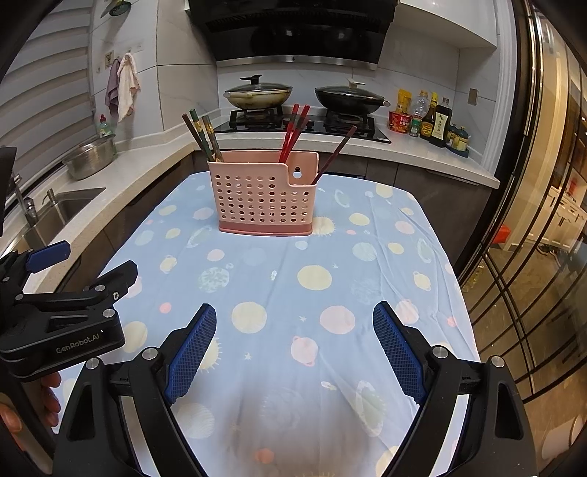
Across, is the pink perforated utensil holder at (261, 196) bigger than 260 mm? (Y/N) N
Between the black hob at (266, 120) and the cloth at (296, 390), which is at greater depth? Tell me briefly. That would be the black hob.
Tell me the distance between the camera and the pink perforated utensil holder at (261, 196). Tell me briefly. I'd say 379 mm.
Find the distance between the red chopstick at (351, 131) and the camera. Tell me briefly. Estimated at 318 mm.
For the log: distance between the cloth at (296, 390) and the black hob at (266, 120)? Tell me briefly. Looks like 1042 mm.
